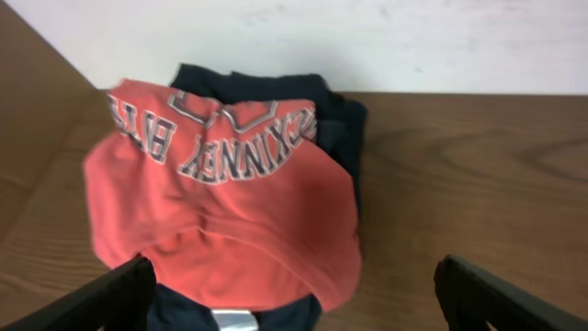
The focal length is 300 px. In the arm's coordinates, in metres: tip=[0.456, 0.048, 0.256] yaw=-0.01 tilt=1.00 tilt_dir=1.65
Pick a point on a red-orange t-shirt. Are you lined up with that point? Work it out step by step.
Red-orange t-shirt: pixel (220, 211)
Spot straight below the gripper: (325, 316)
Error right in the image ≈ -0.094 m
Error up in the image ≈ 0.088 m
Image right, in the arm's axes = (cos(yaw), sin(yaw)) = (cos(-0.01), sin(-0.01)) = (1.000, -0.010)
Image up, in the arm's axes = (-sin(yaw), cos(yaw)) = (0.010, 1.000)
Move = error right * image right + error up * image up = -0.094 * (1.000, -0.010) + 0.088 * (0.010, 1.000) = (-0.093, 0.089) m
Target = tip + move = (0.456, 0.048) + (-0.093, 0.089) = (0.363, 0.137) m
Length of the move = sqrt((-0.093)^2 + 0.089^2) = 0.129 m
Lined up (within 0.02 m)? 0.129 >= 0.02, so no
